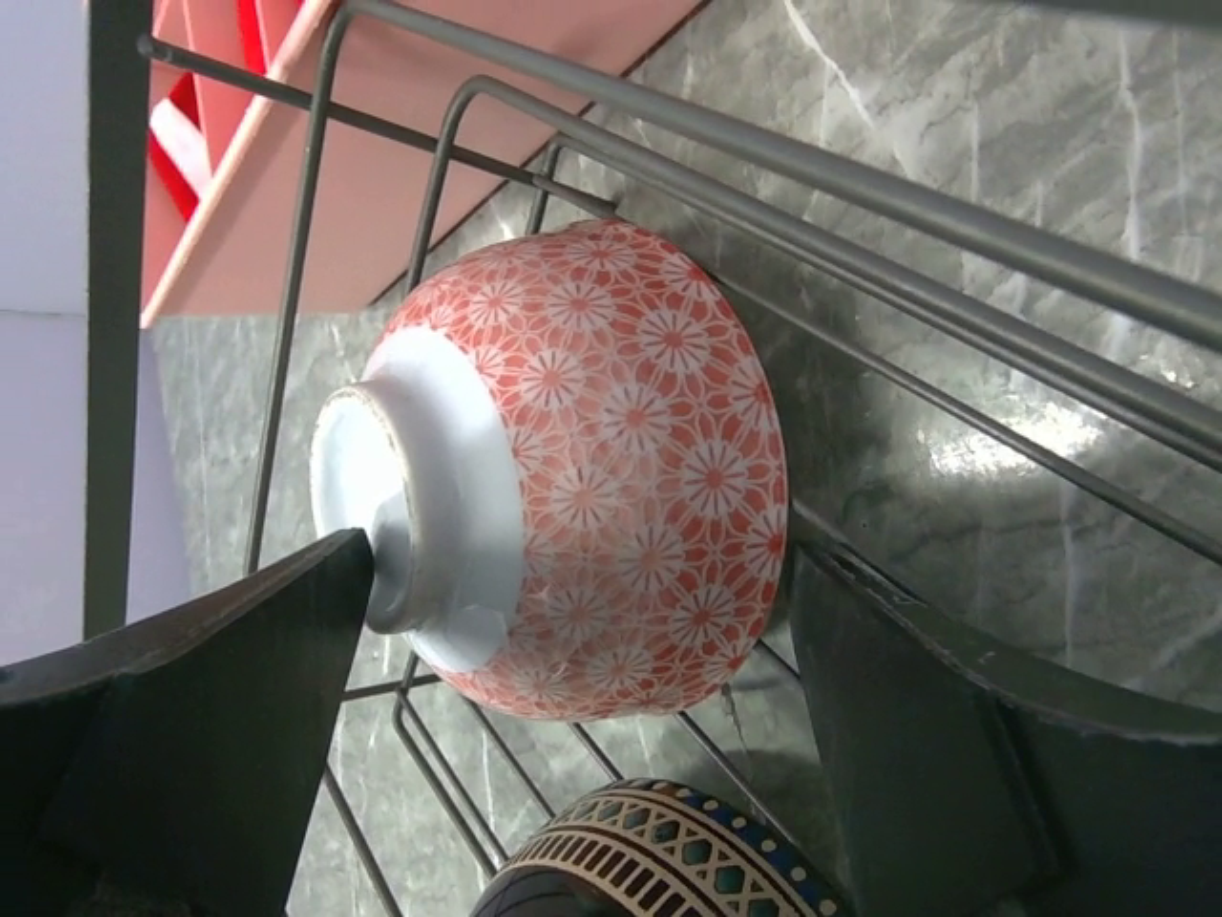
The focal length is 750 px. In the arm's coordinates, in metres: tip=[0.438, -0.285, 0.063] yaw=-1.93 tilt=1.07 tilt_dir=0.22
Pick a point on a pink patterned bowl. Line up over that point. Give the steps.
Pink patterned bowl: pixel (554, 453)
Where the gripper would land: (578, 552)
Error right in the image: about 0.017 m (as if seen from straight overhead; perspective puts the point's pixel left of the landing spot)
Error up in the image: about 0.020 m
Image right, in the arm's axes = (cos(yaw), sin(yaw)) = (cos(-1.93), sin(-1.93)) = (-0.352, -0.936)
Image up, in the arm's axes = (-sin(yaw), cos(yaw)) = (0.936, -0.352)
Move = error right * image right + error up * image up = 0.017 * (-0.352, -0.936) + 0.020 * (0.936, -0.352) = (0.013, -0.023) m
Goal = tip + move = (0.438, -0.285) + (0.013, -0.023) = (0.451, -0.308) m
Distance to move = sqrt(0.013^2 + (-0.023)^2) = 0.026 m
Lined up to begin with (within 0.02 m)? 0.026 >= 0.02, so no
